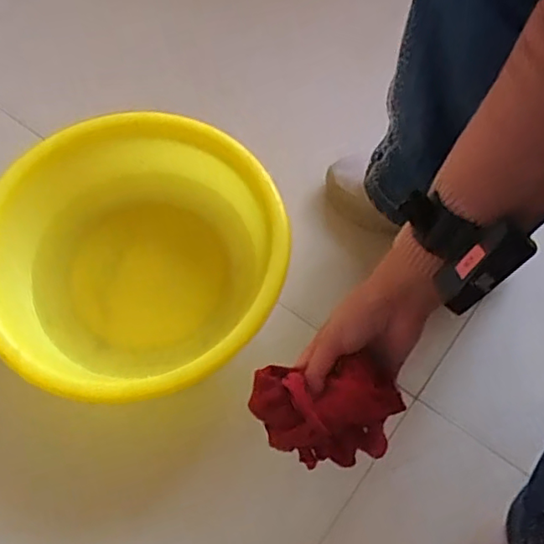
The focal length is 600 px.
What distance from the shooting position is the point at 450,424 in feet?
2.171

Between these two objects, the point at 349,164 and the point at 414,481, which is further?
the point at 349,164

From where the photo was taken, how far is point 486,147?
414mm

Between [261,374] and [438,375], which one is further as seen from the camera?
[438,375]

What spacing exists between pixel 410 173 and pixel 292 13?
3.225ft

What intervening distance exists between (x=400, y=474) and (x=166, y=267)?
0.360 meters

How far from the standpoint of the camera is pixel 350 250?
770 mm

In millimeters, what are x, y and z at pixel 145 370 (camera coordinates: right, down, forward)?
(-143, 111, 678)

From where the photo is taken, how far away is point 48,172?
2.270 ft

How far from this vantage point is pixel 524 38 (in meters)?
0.386

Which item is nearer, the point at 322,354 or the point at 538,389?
the point at 322,354

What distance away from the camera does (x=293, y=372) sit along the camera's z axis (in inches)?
20.43

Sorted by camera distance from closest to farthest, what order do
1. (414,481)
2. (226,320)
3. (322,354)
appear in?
(322,354) < (414,481) < (226,320)

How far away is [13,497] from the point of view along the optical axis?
0.661 metres

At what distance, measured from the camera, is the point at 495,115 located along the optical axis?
409 mm

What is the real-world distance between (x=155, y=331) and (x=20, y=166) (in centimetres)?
23.7

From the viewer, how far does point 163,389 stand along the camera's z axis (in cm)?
57.3

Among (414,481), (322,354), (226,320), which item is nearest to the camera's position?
(322,354)

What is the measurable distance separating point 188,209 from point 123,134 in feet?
0.377

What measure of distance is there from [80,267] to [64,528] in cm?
29.0

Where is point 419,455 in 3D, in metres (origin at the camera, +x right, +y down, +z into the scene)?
(0.161, 0.201, 0.648)

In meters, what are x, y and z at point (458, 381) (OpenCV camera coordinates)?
(0.214, 0.126, 0.679)

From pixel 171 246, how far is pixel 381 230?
10.57 inches
